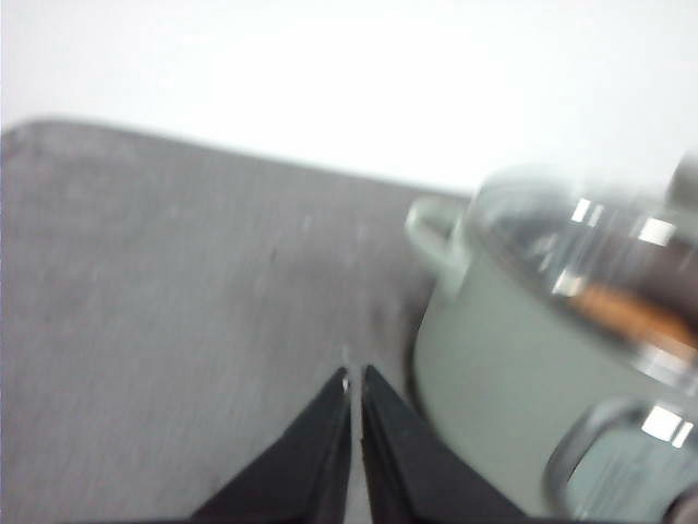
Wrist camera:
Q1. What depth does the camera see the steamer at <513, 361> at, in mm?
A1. 249 millimetres

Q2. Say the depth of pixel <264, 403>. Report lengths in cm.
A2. 32.1 centimetres

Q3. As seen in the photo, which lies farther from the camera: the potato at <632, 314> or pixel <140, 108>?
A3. pixel <140, 108>

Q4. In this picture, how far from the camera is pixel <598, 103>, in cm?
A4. 71.8 centimetres

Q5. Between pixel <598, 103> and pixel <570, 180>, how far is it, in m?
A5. 0.122 metres

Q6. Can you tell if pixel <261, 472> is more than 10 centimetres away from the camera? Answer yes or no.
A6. no

